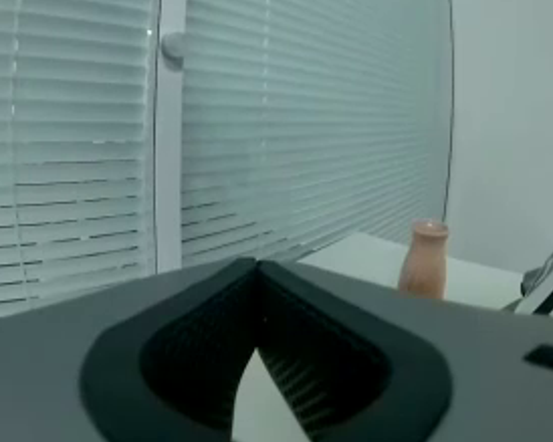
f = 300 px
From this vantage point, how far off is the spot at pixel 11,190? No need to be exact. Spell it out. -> two hundred fifty-two millimetres
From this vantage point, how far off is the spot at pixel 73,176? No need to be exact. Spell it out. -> two hundred ninety-one millimetres
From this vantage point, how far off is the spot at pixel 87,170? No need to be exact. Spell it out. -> two hundred ninety-nine millimetres
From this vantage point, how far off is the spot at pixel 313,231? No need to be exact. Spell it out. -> five hundred eighty-three millimetres
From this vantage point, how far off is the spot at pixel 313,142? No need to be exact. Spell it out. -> five hundred nineteen millimetres
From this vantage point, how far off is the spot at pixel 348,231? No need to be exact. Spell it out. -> six hundred sixty millimetres
